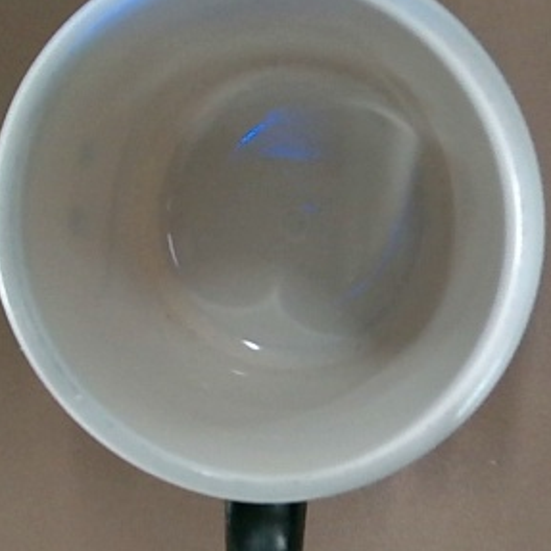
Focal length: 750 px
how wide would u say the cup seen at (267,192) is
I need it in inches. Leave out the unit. 3.7
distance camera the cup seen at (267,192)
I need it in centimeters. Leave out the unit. 21.0
